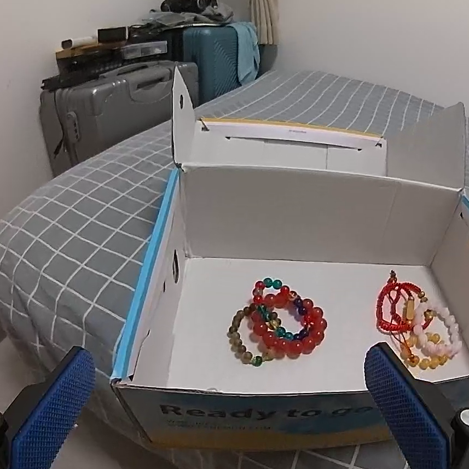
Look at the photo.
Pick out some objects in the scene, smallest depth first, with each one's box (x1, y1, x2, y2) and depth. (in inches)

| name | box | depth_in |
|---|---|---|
| brown bead bracelet | [227, 305, 275, 367] | 11.6 |
| red bead bracelet | [248, 277, 327, 358] | 13.0 |
| gray suitcase | [40, 61, 199, 176] | 28.0 |
| teal suitcase | [182, 26, 240, 104] | 37.4 |

